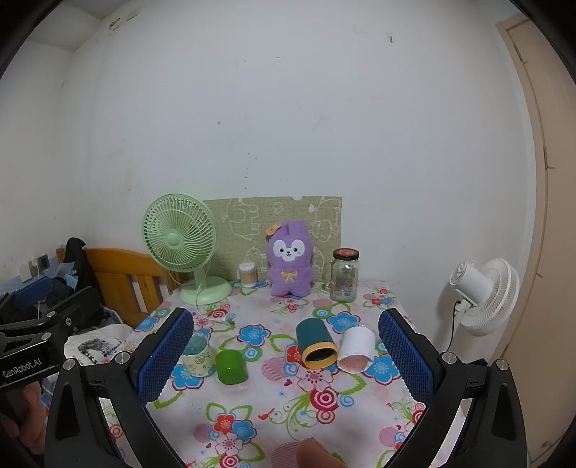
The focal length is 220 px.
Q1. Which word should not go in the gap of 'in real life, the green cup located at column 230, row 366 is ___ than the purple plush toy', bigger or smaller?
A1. bigger

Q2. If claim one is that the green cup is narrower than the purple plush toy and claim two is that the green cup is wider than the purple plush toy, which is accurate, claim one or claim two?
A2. claim one

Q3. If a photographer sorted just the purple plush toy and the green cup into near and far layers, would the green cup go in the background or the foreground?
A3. the foreground

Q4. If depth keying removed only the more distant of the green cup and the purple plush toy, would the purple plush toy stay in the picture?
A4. no

